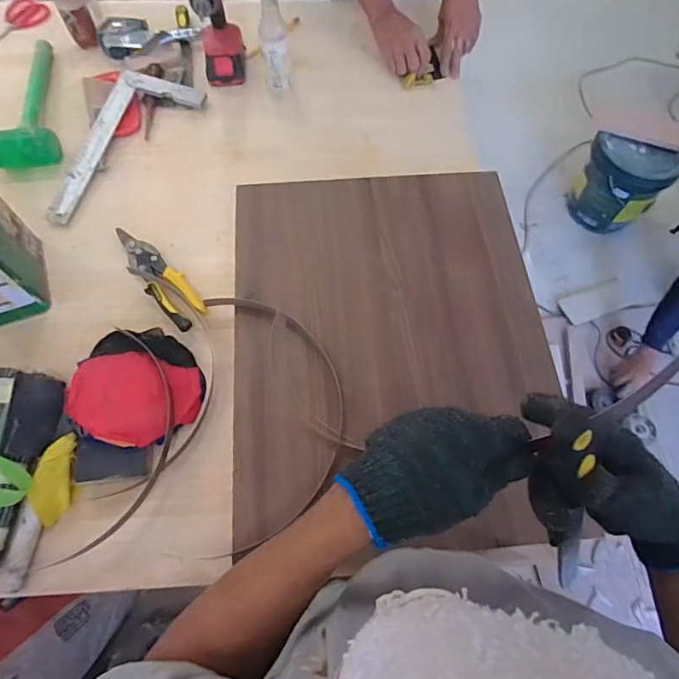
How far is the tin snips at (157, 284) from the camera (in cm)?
75.8
